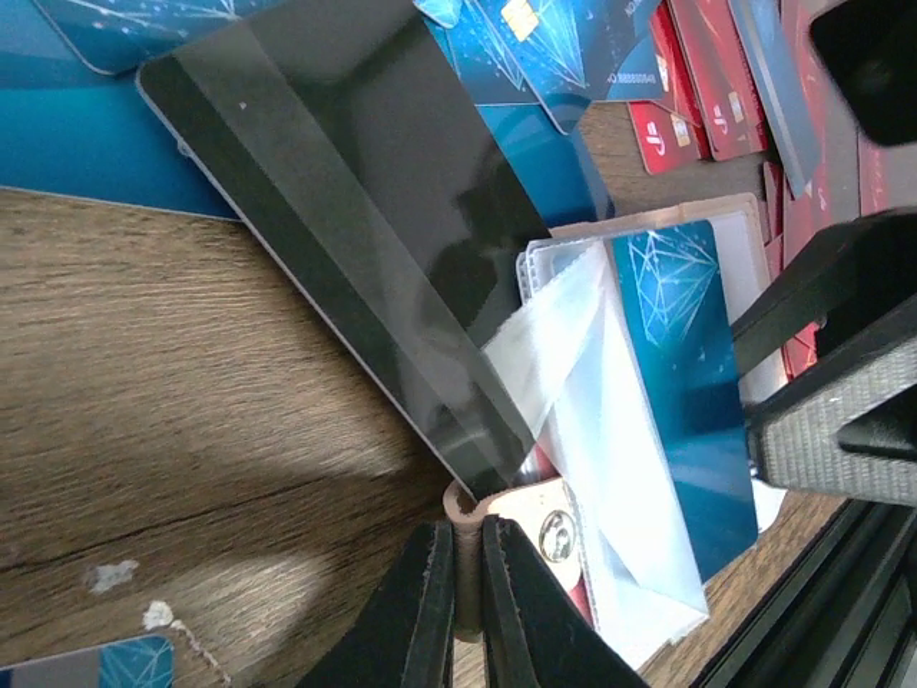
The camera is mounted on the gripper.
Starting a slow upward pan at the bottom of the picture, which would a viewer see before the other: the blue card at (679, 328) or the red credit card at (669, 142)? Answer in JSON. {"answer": "the blue card"}
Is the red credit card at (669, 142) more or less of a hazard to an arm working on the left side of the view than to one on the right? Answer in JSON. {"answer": "less"}
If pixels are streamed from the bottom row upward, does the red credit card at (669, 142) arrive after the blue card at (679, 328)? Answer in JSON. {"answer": "yes"}
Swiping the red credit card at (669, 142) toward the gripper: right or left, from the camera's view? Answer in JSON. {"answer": "left"}
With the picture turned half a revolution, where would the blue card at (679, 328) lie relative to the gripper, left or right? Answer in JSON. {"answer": "left"}
